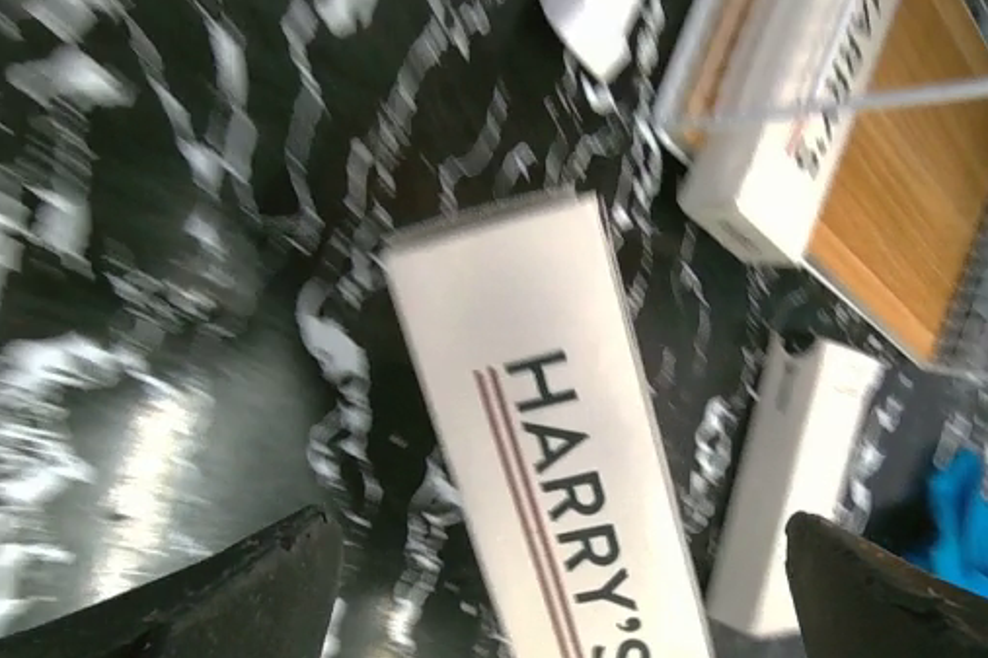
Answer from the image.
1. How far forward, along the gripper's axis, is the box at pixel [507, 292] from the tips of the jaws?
Roughly 2.7 inches.
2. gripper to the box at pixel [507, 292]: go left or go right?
Left.
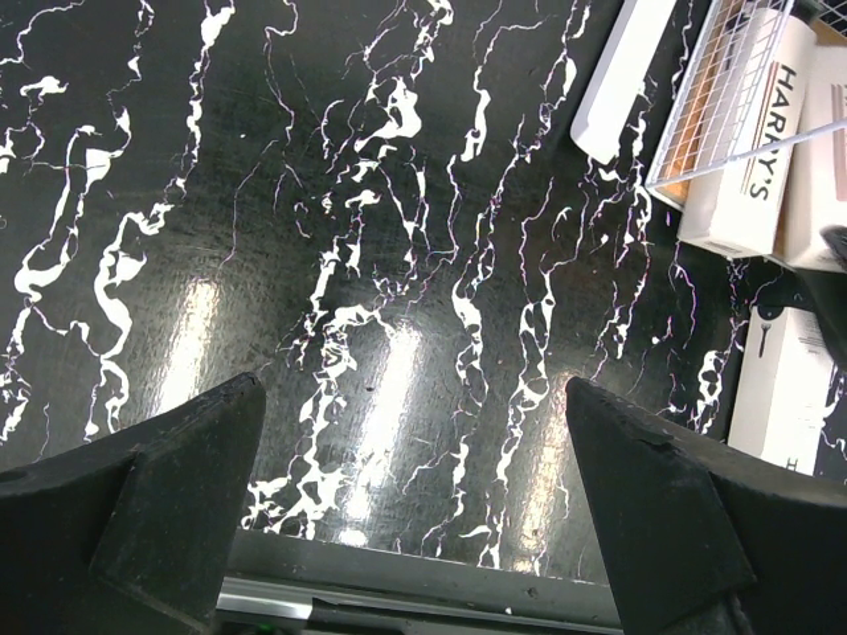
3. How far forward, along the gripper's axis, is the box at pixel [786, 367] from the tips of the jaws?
Roughly 5.8 inches.
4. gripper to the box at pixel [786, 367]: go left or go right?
Right.
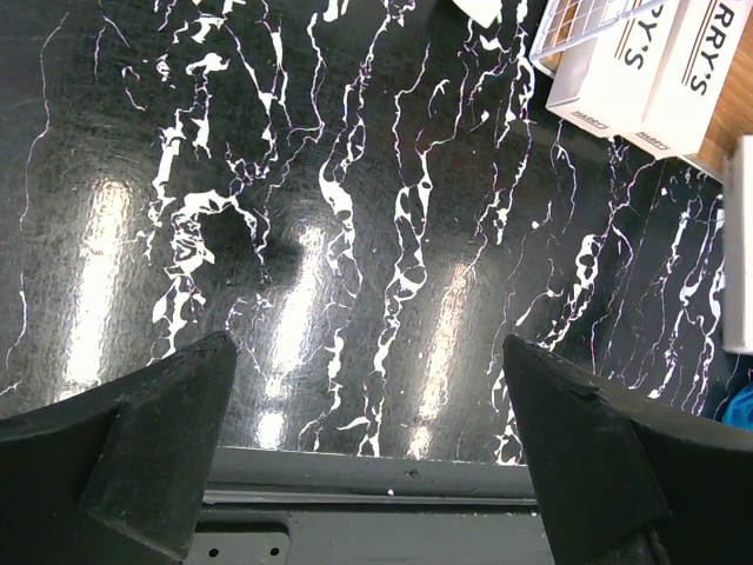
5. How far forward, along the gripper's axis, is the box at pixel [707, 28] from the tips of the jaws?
Roughly 10.2 inches.
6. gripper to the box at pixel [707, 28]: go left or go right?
Right.
